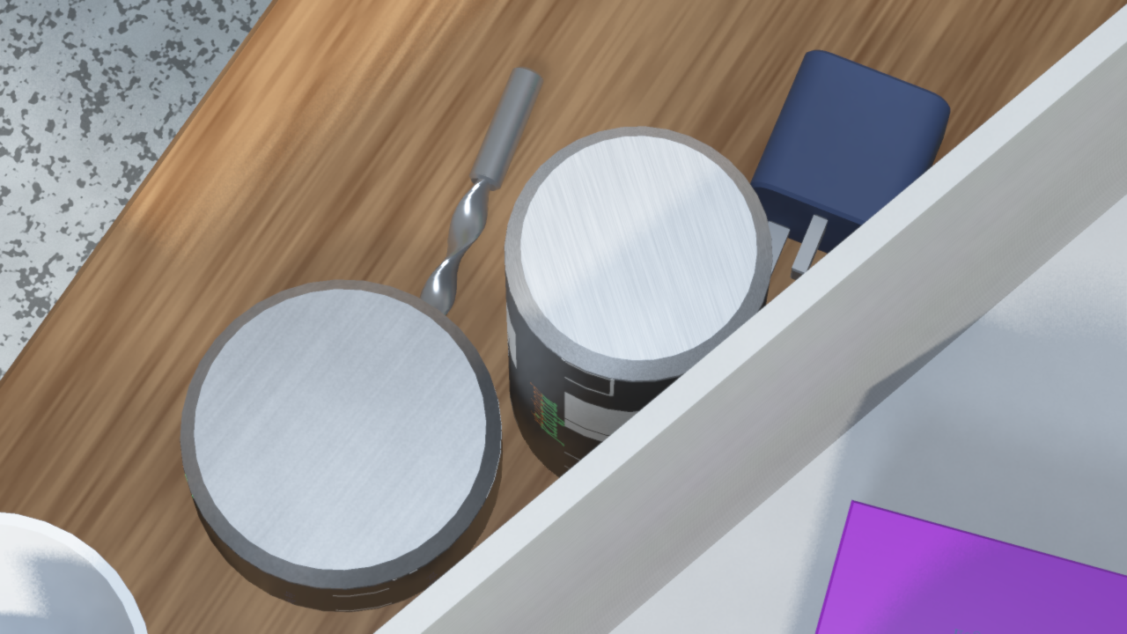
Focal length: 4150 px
Estimate the distance from the camera to the plug at pixel x=843, y=152. No need to be exact. Looks like 1118 mm.
Estimate depth: the can at pixel x=342, y=445. No need to be exact. Roughly 1093 mm.
How far apart, point to point, are the plug at pixel x=843, y=152 and the can at pixel x=342, y=445? No need to be exact. About 156 mm, straight-line.
Give the 3D distance separating the surface at x=740, y=443 and the surface at x=917, y=409. No need to be exact. Somewhere around 109 mm.
Looking at this photo, what's the depth of the surface at x=781, y=206? No need to be exact. It's about 1125 mm away.
Estimate depth: the surface at x=917, y=409. No need to be exact. Roughly 1130 mm.
I'd like the distance from the camera to the surface at x=252, y=498. No need to be exact. Close to 1089 mm.
